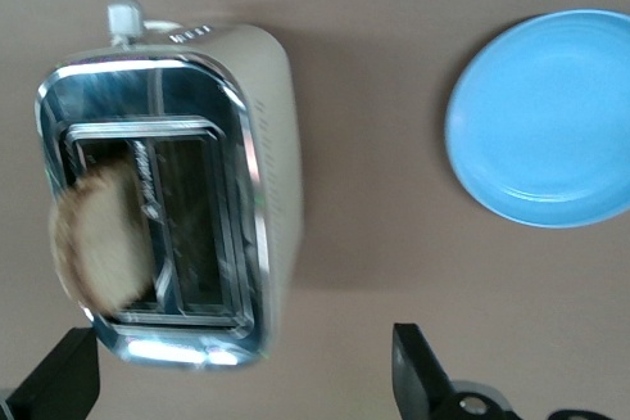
The approach depth from the fingertips to the toaster at (194, 99) is about fifteen centimetres.
Centering the tool tip on the toaster at (194, 99) calls for a sideways translation of four centimetres left.
Ignoring sideways offset, the blue plate at (567, 109) is ahead of the fingertips along the approach axis by twenty-eight centimetres.
The lateral correction needed for the blue plate at (567, 109) is to the right.
In the tool frame, the up-or-down offset from the tool line to the blue plate at (567, 109) is seven centimetres up.
